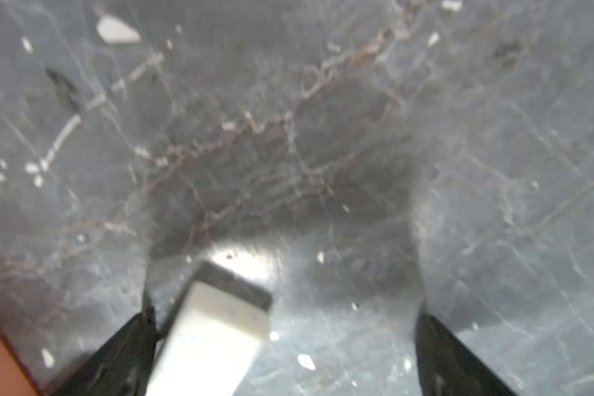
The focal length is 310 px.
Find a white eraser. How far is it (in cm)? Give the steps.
Location: (219, 333)
Edges: (163, 345), (240, 380)
Span in pixels = sqrt((240 - 163)**2 + (380 - 345)**2) = 85 px
Real span ~ 2.5 cm
Depth = focal length * real span / span in pixels = 310 * 2.5 / 85 = 9.1 cm
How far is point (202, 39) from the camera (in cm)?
7.1
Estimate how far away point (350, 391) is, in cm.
10.6
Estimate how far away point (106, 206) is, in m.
0.084
